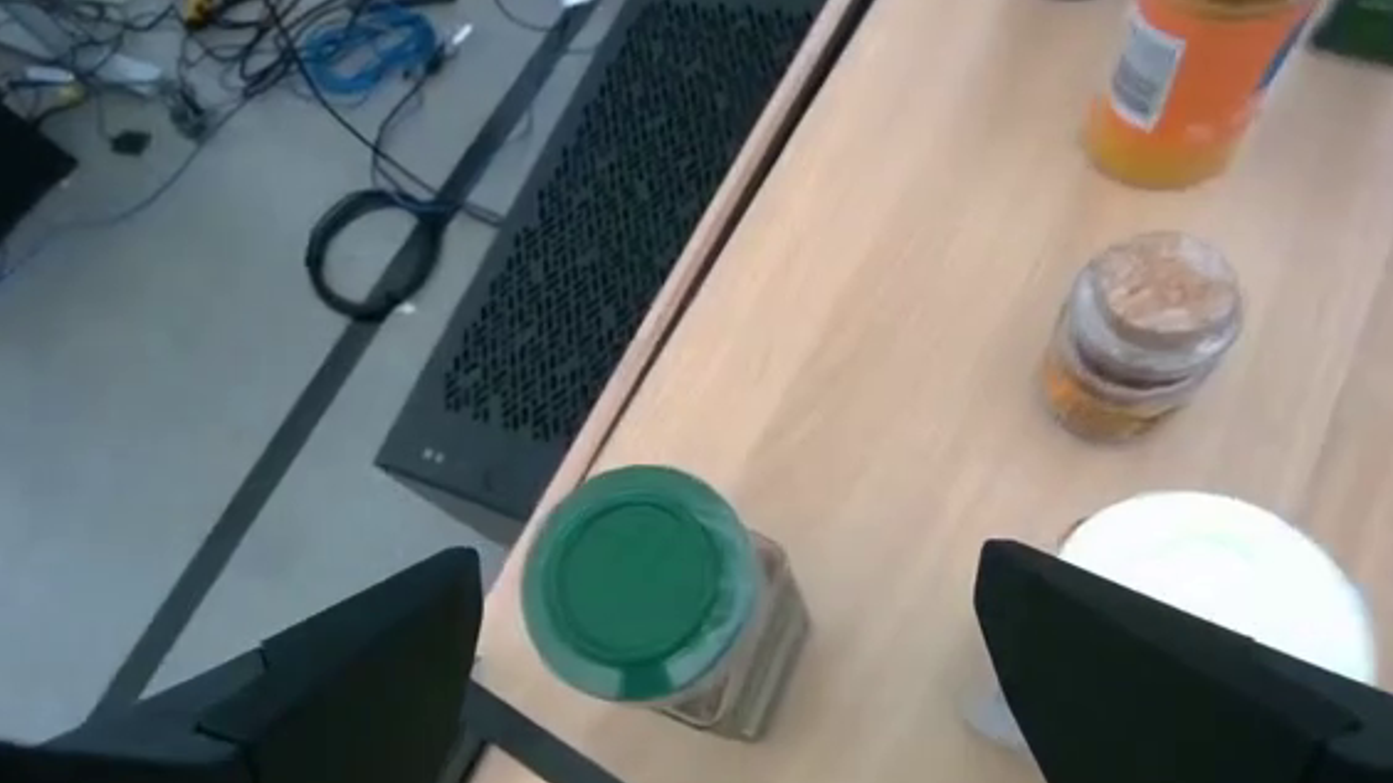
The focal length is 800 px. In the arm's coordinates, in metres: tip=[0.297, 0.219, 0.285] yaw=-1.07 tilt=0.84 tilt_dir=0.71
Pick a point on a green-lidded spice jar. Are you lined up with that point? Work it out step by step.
Green-lidded spice jar: at (665, 606)
Going straight down, the gripper lands at: (815, 723)
Offset right in the image ≈ -0.018 m
Offset up in the image ≈ 0.006 m
Image right, in the arm's axes = (cos(yaw), sin(yaw)) = (cos(-1.07), sin(-1.07)) = (0.480, -0.877)
Image up, in the arm's axes = (-sin(yaw), cos(yaw)) = (0.877, 0.480)
Move = offset right × image right + offset up × image up = -0.018 × (0.480, -0.877) + 0.006 × (0.877, 0.480) = (-0.003, 0.019) m
Target = tip + move = (0.297, 0.219) + (-0.003, 0.019) = (0.294, 0.238) m
Length of the move = √((-0.003)² + 0.019²) = 0.019 m
Lined up (within 0.02 m)? 0.019 < 0.02, so yes
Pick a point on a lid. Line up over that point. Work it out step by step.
Lid: at (1196, 549)
Going straight down, the gripper lands at: (815, 723)
Offset right in the image ≈ 0.069 m
Offset up in the image ≈ 0.010 m
Image right, in the arm's axes = (cos(yaw), sin(yaw)) = (cos(-1.07), sin(-1.07)) = (0.480, -0.877)
Image up, in the arm's axes = (-sin(yaw), cos(yaw)) = (0.877, 0.480)
Move = offset right × image right + offset up × image up = 0.069 × (0.480, -0.877) + 0.010 × (0.877, 0.480) = (0.042, -0.056) m
Target = tip + move = (0.297, 0.219) + (0.042, -0.056) = (0.339, 0.163) m
Length of the move = √(0.042² + (-0.056)²) = 0.070 m
Lined up before moving (within 0.02 m)? 0.070 ≥ 0.02, so no
